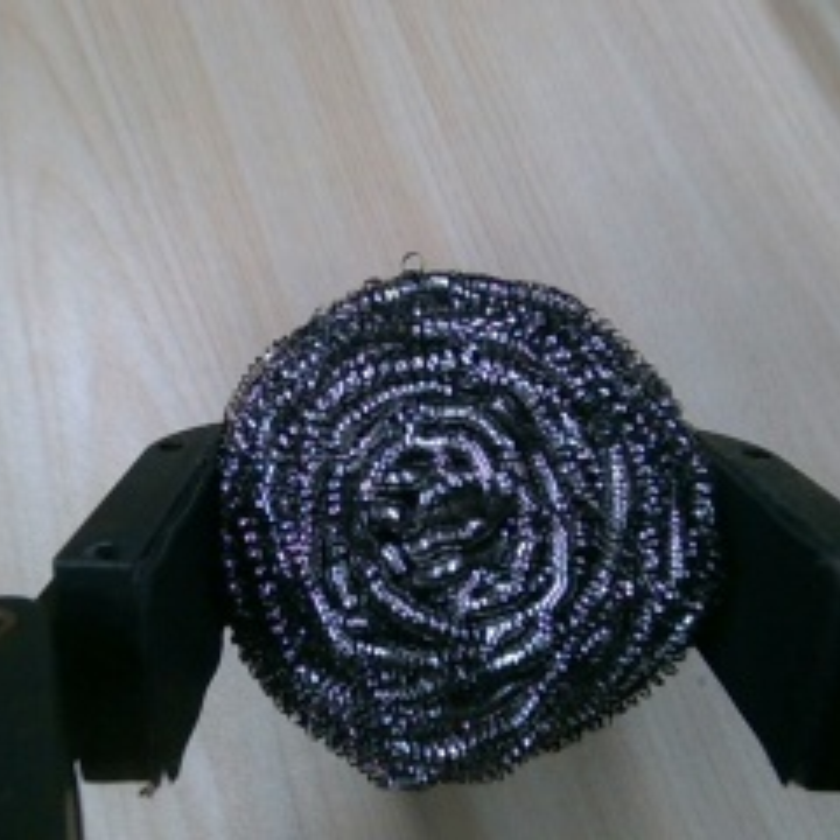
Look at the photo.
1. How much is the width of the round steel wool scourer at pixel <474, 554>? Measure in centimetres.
Looks like 4.8 cm.
